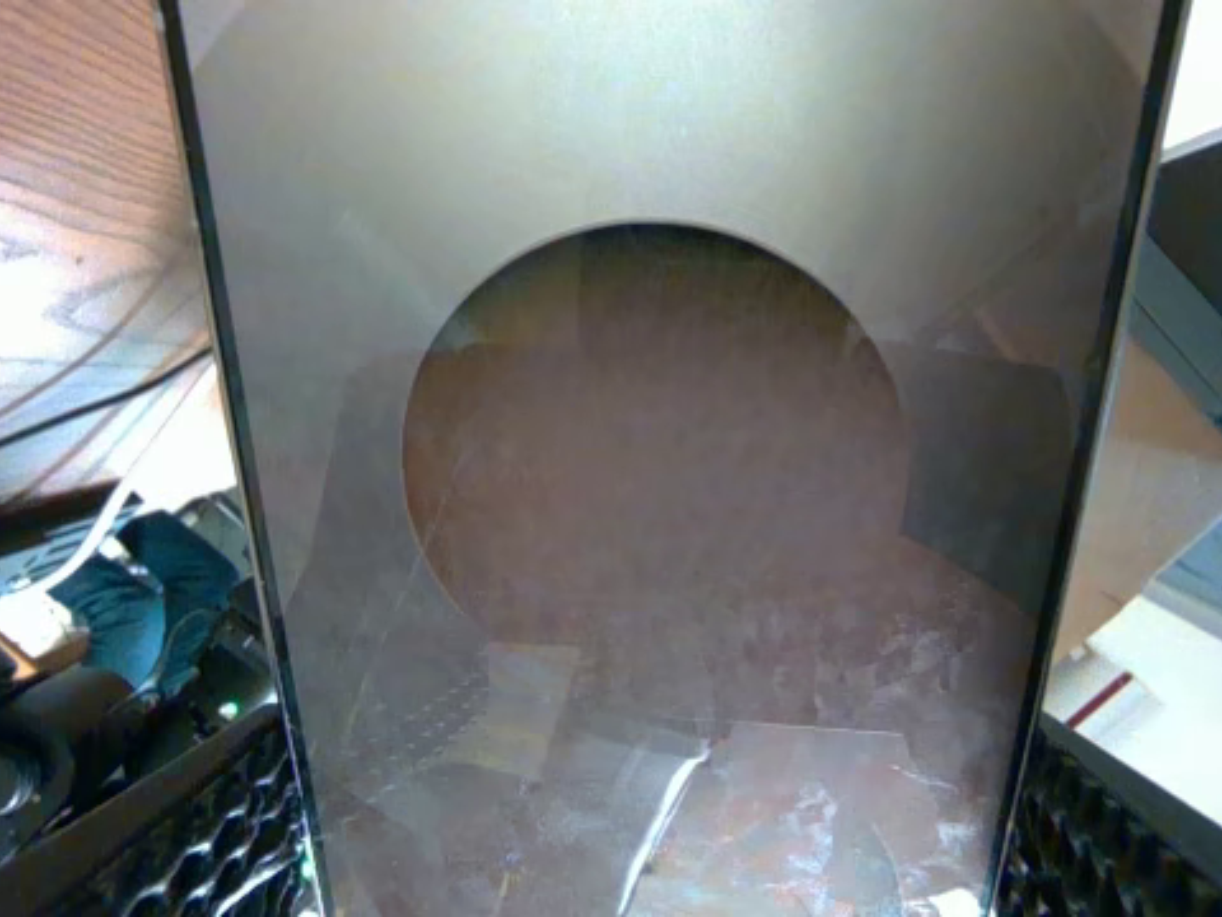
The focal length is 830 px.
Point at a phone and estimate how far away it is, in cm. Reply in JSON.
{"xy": [665, 263], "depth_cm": 7.1}
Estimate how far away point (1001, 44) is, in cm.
6.4
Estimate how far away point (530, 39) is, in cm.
6.5
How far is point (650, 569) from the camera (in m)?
0.081
